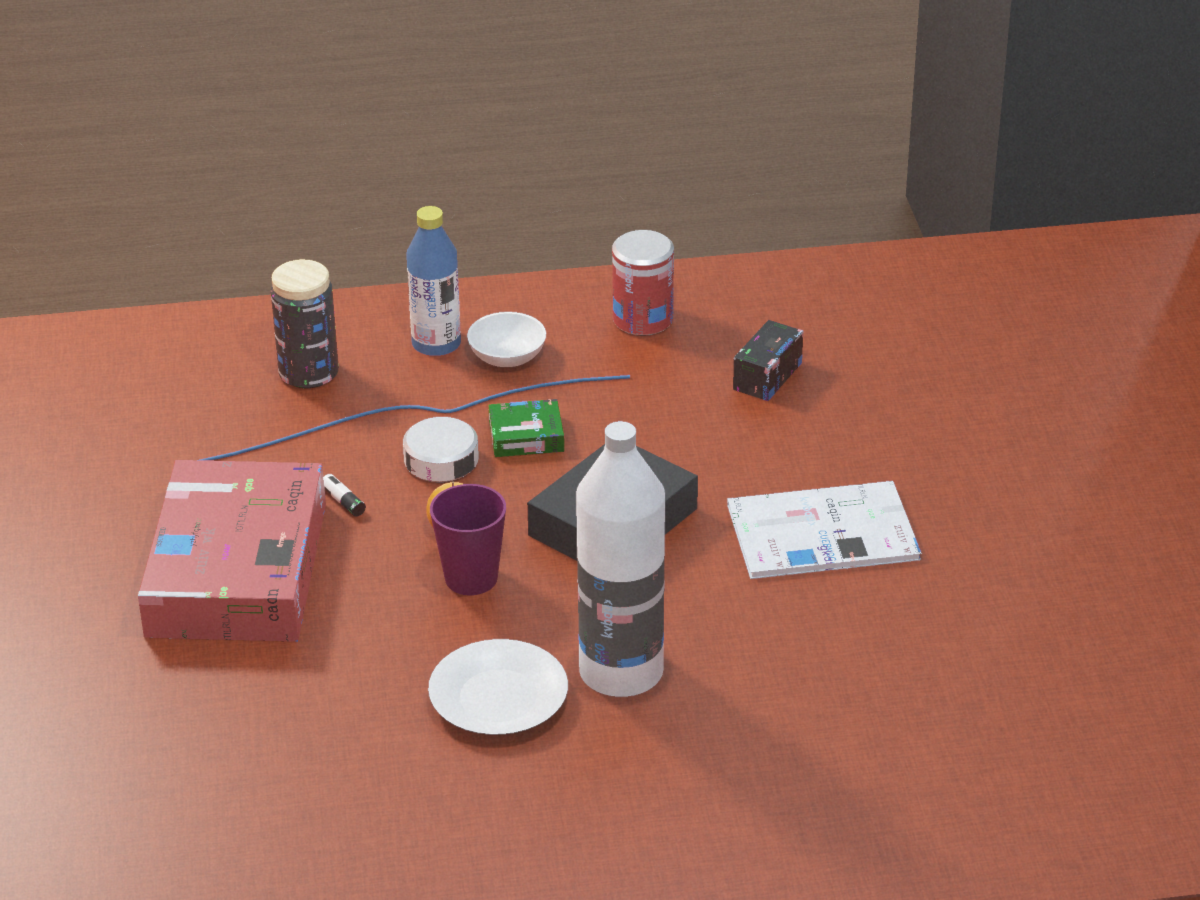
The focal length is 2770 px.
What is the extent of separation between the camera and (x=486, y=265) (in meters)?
4.68

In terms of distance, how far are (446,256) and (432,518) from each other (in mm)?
443

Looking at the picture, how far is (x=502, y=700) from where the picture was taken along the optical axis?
9.341ft

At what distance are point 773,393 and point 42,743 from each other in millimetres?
965

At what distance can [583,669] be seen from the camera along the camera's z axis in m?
2.87

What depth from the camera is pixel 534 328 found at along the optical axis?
3.34 meters

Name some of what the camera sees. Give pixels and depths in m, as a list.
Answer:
- box (768,360): 3.238 m
- can (643,282): 3.311 m

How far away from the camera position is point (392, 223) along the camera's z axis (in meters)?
4.79

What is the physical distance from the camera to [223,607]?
9.520 ft

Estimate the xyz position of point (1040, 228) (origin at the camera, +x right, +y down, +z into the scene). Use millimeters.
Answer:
(564, -283, 3544)

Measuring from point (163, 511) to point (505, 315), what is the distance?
21.54 inches

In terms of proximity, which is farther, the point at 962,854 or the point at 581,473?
the point at 581,473

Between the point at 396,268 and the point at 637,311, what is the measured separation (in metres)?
1.40

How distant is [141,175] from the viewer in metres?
4.92

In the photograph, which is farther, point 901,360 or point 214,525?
point 901,360

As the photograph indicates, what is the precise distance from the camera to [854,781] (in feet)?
9.04

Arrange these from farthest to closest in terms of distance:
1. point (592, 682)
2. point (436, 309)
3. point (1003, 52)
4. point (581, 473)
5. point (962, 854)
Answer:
point (1003, 52), point (436, 309), point (581, 473), point (592, 682), point (962, 854)

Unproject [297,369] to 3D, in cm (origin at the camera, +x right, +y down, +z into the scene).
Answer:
(-35.6, -9.5, 326.0)
